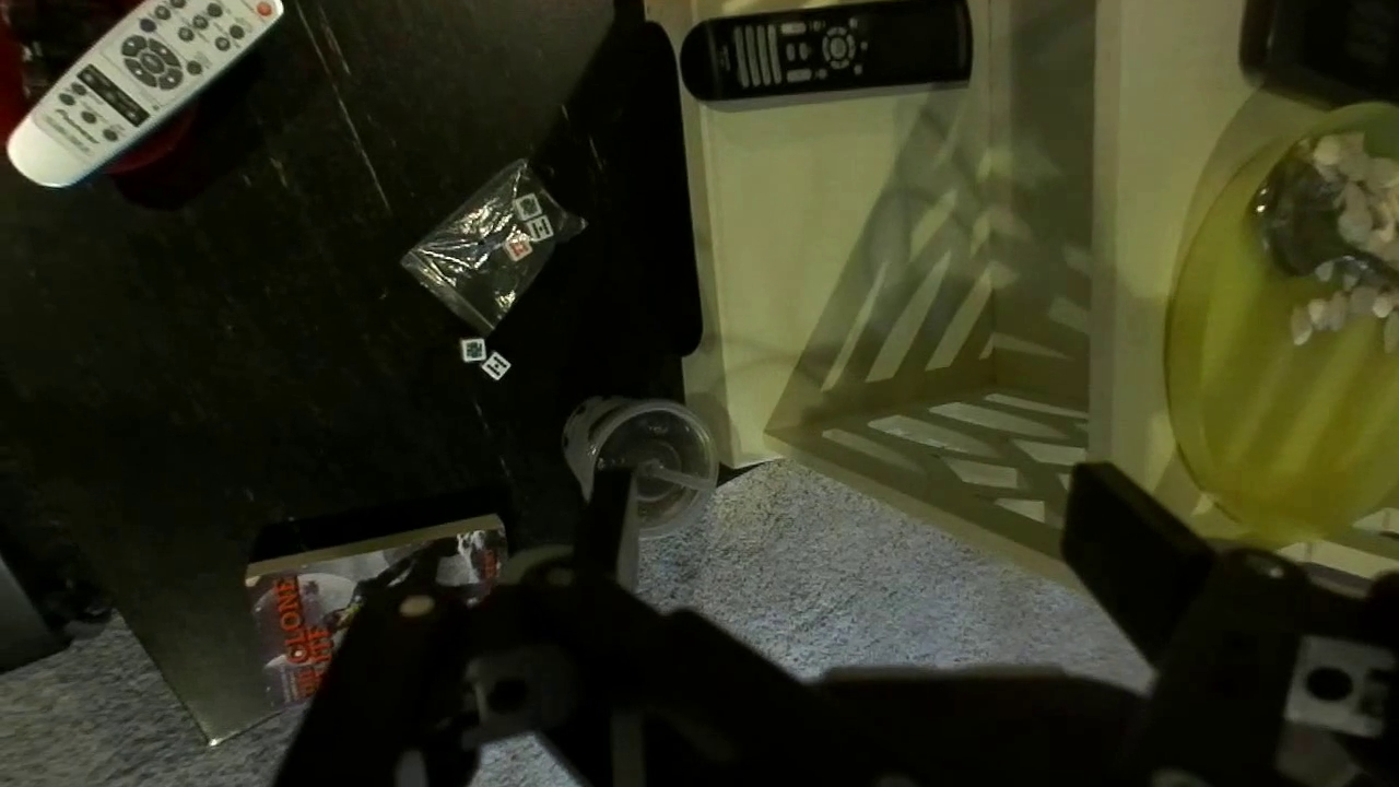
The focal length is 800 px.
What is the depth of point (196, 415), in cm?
54.2
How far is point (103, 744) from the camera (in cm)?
91.8
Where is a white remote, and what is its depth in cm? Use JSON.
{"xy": [167, 50], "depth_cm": 43.4}
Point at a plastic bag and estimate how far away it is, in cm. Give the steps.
Pixel: (478, 260)
Edges: (442, 299), (548, 194)
Apparent size = sqrt((548 - 442)**2 + (299 - 194)**2) = 149 px
Actual size ~ 11.3 cm
Distance = focal length * actual size / apparent size = 800 * 11.3 / 149 = 60.7 cm
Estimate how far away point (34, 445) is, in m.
0.51
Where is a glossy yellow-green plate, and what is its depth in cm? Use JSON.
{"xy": [1284, 411], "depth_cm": 36.4}
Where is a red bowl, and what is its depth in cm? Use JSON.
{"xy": [167, 134], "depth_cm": 47.4}
